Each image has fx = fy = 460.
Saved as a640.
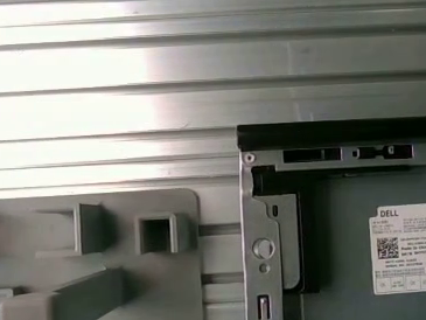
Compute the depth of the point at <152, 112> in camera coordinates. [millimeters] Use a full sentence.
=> The camera is separated from the point at <152, 112> by 397 millimetres.
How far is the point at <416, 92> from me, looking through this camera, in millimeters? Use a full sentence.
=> As far as I can tell, the point at <416, 92> is 374 millimetres from the camera.
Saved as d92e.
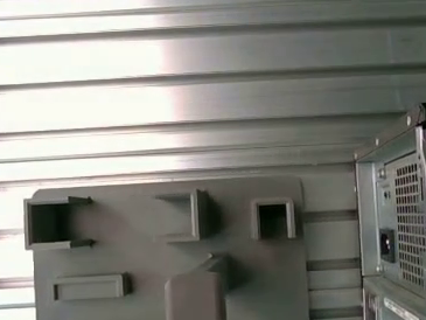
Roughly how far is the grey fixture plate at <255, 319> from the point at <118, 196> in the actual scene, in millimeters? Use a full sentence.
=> The distance of the grey fixture plate at <255, 319> from the point at <118, 196> is about 148 millimetres.
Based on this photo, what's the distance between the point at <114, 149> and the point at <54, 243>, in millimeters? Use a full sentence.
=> The point at <114, 149> and the point at <54, 243> are 91 millimetres apart.
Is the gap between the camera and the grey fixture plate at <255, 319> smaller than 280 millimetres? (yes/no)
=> no
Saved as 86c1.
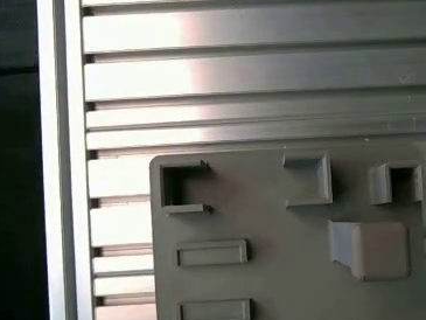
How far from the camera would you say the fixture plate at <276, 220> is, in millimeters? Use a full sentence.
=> Measured from the camera, the fixture plate at <276, 220> is 366 millimetres away.
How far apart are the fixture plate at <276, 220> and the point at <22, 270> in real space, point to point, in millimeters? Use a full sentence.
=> The estimated distance from the point at <22, 270> to the fixture plate at <276, 220> is 1058 millimetres.
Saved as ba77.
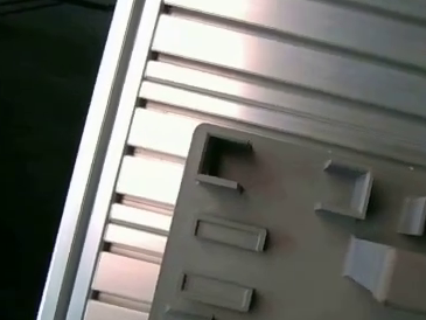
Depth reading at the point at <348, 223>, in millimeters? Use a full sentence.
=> The range from the camera to the point at <348, 223> is 354 millimetres.
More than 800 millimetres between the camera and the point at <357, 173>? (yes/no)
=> no
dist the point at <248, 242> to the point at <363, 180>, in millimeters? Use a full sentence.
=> The direct distance between the point at <248, 242> and the point at <363, 180> works out to 99 millimetres.
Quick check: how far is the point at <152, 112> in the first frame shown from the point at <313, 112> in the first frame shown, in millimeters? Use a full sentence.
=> In the real scene, the point at <152, 112> in the first frame shown and the point at <313, 112> in the first frame shown are separated by 133 millimetres, point to point.
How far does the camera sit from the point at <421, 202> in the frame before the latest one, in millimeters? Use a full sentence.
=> The distance from the camera to the point at <421, 202> in the frame before the latest one comes out to 361 millimetres.
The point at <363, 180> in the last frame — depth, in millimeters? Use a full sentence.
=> From where the picture was taken, the point at <363, 180> in the last frame is about 326 millimetres away.
